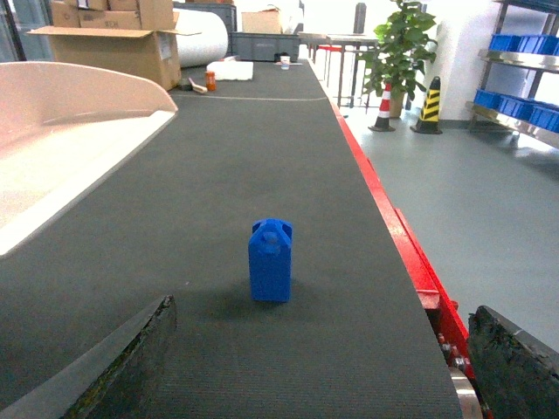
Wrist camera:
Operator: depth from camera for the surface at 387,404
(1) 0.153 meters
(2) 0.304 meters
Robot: (2)
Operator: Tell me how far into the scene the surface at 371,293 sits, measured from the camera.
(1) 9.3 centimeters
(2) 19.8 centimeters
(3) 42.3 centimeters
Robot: (3)
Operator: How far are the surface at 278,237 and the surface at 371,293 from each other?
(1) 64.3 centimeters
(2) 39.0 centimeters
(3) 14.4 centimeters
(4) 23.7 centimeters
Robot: (3)
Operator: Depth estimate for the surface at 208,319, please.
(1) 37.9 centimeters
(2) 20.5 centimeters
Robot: (1)
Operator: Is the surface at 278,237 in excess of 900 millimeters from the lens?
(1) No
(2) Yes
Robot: (1)
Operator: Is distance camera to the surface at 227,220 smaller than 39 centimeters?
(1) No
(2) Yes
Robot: (1)
